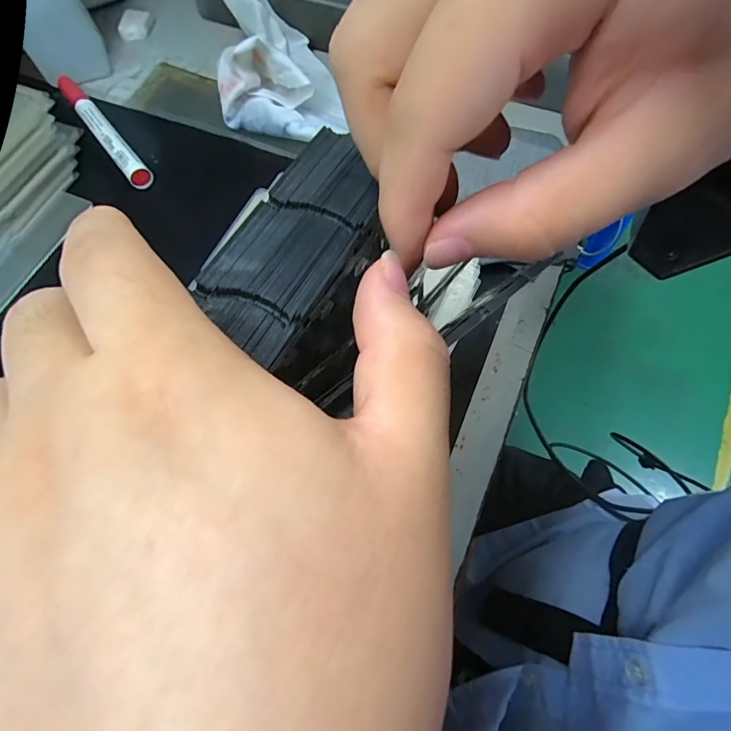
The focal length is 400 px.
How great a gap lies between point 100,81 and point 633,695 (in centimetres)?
57.4

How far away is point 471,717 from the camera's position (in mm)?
301

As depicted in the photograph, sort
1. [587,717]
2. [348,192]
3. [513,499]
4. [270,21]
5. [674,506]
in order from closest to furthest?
[348,192], [587,717], [674,506], [270,21], [513,499]

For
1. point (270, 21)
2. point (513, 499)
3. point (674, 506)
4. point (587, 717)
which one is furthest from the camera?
point (513, 499)

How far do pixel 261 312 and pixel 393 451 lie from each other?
57mm

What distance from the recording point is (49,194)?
0.995ft

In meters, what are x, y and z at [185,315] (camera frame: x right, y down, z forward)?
(-0.037, -0.010, 0.083)

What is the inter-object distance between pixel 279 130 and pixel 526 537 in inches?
16.13

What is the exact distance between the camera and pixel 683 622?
19.3cm

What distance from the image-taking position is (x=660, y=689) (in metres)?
0.194

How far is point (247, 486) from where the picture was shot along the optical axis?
63mm

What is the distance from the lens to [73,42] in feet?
1.087

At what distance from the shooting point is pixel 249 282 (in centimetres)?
11.4

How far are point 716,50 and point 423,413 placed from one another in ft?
0.276

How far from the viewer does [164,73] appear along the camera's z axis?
361mm

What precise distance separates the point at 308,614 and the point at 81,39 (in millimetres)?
471

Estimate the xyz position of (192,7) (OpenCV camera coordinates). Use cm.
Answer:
(-16.5, -34.0, 38.4)

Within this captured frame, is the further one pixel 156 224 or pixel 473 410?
pixel 156 224

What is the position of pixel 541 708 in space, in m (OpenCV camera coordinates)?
(0.117, 0.228, 0.269)

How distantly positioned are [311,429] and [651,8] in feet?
0.302

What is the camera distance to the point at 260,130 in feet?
1.051

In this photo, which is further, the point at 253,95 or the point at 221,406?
the point at 253,95
